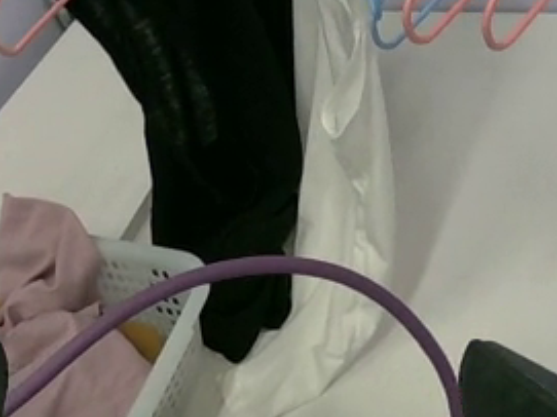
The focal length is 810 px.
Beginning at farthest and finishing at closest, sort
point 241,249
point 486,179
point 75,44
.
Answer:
point 75,44, point 486,179, point 241,249

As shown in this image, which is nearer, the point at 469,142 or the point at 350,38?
the point at 350,38

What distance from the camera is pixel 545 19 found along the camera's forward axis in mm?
831

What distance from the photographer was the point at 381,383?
0.614m

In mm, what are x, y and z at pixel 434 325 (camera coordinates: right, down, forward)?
(122, 92, 635)

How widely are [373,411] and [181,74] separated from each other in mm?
293

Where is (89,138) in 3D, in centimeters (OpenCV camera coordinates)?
(-22.1, -8.1, 93.5)

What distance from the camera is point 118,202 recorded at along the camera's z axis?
2.775 ft

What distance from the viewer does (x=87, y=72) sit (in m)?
1.031

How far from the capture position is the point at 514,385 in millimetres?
122

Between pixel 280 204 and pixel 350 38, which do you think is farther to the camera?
pixel 280 204

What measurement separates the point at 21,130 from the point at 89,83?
103mm

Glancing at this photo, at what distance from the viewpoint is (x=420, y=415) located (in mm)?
587

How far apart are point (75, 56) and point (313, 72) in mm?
490

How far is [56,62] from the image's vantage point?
107.1 centimetres

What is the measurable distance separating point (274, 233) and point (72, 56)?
1.750ft

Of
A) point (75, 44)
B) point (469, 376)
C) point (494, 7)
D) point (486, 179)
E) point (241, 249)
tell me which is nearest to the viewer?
point (469, 376)

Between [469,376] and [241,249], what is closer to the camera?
[469,376]

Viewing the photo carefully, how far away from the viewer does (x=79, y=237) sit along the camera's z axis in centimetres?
64.9

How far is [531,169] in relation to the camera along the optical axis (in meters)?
0.708

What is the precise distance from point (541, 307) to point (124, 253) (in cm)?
32.5

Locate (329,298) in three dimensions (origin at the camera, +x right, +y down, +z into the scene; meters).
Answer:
(0.041, 0.074, 0.656)

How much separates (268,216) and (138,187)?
0.205 m
